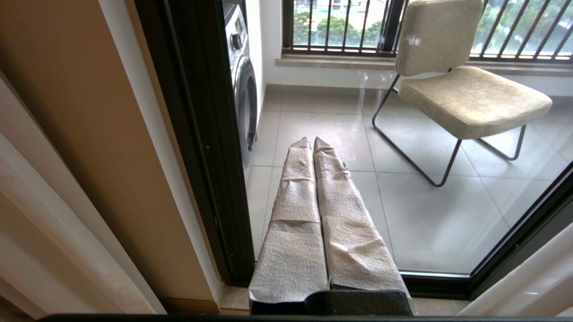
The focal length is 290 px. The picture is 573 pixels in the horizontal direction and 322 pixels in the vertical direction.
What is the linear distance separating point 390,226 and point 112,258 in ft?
3.47

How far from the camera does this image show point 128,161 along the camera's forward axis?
1.863 ft

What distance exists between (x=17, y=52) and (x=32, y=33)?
0.160 ft

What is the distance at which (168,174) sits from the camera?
23.86 inches

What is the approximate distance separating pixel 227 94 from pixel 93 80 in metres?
0.24

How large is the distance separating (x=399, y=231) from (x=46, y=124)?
1234mm

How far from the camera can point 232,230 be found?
948 millimetres

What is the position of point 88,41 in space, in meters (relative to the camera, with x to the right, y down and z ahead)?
(-0.287, -0.186, 0.413)

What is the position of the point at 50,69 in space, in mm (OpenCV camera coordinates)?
(-369, -158, 447)

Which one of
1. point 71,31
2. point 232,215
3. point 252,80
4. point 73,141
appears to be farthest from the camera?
point 252,80

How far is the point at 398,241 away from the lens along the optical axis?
1259 millimetres

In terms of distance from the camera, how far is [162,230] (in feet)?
2.38

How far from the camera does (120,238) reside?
760 millimetres

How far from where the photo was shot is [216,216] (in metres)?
0.86

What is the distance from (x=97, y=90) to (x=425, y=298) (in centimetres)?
120.8

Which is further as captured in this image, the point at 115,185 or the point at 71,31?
the point at 115,185

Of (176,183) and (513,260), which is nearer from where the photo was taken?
(176,183)

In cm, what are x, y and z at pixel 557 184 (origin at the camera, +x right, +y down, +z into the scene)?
(66.7, 3.0, 73.2)

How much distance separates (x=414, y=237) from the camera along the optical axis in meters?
1.25

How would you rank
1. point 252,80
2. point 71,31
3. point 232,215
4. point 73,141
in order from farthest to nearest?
point 252,80, point 232,215, point 73,141, point 71,31

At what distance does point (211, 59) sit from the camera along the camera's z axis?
0.56m

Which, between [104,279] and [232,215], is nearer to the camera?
[104,279]

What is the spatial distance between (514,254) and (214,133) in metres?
0.94
